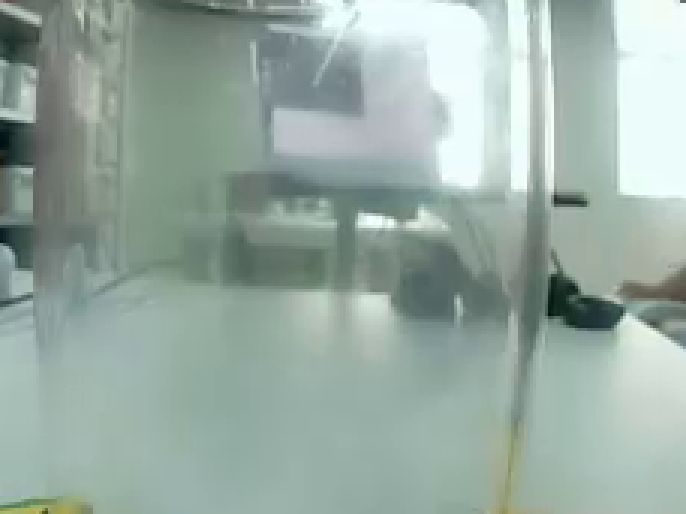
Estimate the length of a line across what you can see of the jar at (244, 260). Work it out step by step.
True size ≈ 6.7 cm
Edges: (37, 260), (543, 260)
Apparent size = 543 − 37 = 506 px
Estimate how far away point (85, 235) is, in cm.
7.6
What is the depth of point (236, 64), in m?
0.068
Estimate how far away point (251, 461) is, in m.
0.070
